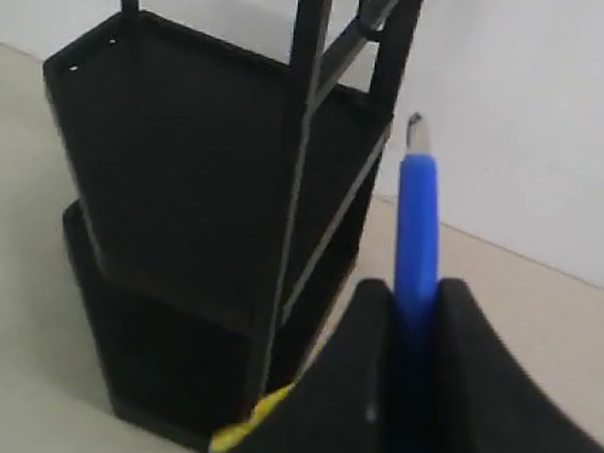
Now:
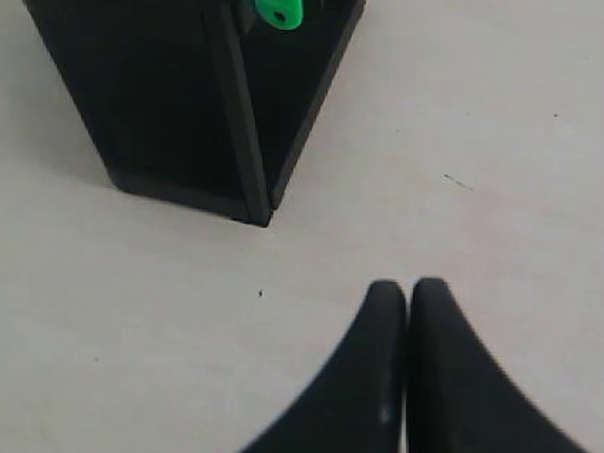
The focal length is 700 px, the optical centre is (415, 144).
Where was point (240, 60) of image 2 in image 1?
[271, 343]
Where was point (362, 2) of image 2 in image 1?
[356, 257]
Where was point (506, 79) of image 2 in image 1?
hidden
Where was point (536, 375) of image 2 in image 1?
out of view
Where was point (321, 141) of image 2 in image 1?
hidden
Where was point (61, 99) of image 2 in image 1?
[75, 313]
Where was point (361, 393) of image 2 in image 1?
on the gripper
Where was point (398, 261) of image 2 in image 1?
out of view
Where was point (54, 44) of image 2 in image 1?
[80, 260]
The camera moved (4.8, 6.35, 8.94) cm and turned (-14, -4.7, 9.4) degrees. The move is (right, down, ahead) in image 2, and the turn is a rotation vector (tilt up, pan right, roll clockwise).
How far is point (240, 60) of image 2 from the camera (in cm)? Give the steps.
Same point in image 1: (271, 343)
Lens distortion: small
With the camera's turn undone = (271, 343) rotated by (14, 4.7, -9.4) degrees = (353, 181)
Shift in y = 181 − 60 = 121 px
Pixels from centre = 181 − 144 = 37 px
Depth = (focal length × move down − pixels from centre × move ahead) ÷ shift = (700 × 6.35 − 37 × 8.94) ÷ 121 = (4445 − 330.78) ÷ 121 = 4114.22 ÷ 121 = 34.0 cm
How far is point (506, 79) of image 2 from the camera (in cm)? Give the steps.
Same point in image 1: hidden, so can't triangulate
Depth ≈ 55.1 cm
